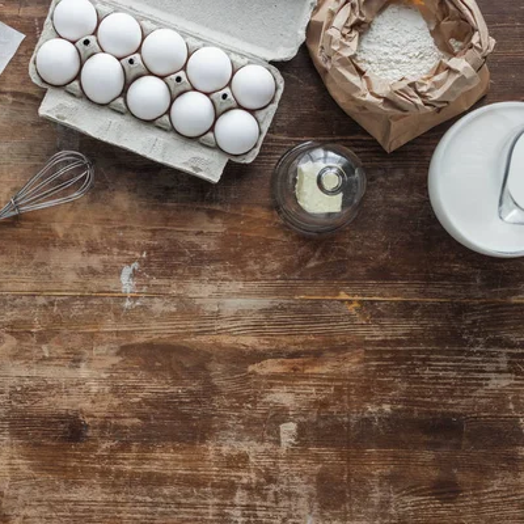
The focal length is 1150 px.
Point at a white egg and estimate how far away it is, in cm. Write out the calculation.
Position in the image: (102, 79)
Edges: (102, 53), (102, 104)
Size in pixels = 104 - 53 = 51 px
Physical size ≈ 4.9 cm
Distance from the camera = focal length · physical size / size in pixels = 1150 · 4.9 / 51 = 110.5 cm
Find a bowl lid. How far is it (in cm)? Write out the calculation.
Position in the image: (318, 187)
Edges: (280, 215), (359, 159)
Size in pixels = √((359 - 280)² + (215 - 159)²) = 97 px
Physical size ≈ 9.6 cm
Distance from the camera = focal length · physical size / size in pixels = 1150 · 9.6 / 97 = 113.8 cm
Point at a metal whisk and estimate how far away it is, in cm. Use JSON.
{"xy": [38, 193], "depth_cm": 116.6}
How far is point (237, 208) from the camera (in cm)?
116.2
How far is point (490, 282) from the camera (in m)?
1.170
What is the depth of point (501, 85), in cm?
115.8
